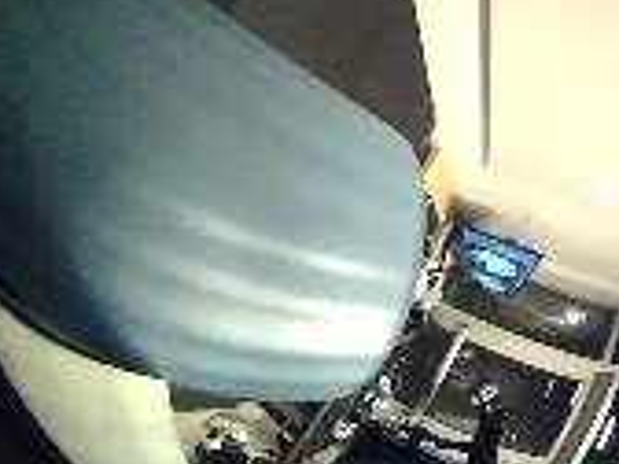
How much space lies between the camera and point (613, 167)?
0.412 meters

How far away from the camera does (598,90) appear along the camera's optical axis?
11.10 inches

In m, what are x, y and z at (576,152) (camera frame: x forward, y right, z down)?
(0.459, 0.643, -0.139)

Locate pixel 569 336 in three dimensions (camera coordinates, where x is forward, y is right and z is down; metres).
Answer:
(2.050, 2.249, 1.341)

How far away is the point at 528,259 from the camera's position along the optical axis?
1.037 meters

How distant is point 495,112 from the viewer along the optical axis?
0.533 meters

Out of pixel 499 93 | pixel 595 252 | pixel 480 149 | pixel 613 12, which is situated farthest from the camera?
pixel 595 252

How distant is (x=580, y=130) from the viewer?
39.5 cm

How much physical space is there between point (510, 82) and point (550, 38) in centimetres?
15.5

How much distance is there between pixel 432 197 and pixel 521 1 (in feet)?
2.384

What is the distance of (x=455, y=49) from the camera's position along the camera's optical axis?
0.453m

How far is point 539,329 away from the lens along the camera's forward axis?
88.77 inches

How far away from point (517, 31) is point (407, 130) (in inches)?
13.23

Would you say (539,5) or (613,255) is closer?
(539,5)

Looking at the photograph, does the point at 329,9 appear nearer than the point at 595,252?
Yes

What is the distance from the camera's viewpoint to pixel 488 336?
1.987 metres

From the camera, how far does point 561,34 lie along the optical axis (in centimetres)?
24.9

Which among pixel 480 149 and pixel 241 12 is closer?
pixel 241 12

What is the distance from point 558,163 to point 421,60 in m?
0.487

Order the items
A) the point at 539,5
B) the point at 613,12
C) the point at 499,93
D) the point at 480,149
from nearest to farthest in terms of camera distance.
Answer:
the point at 613,12 < the point at 539,5 < the point at 499,93 < the point at 480,149

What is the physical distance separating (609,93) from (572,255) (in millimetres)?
1043

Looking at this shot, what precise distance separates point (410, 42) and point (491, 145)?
1.386ft

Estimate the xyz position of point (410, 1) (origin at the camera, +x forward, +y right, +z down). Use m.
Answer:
(0.381, 0.160, -0.428)
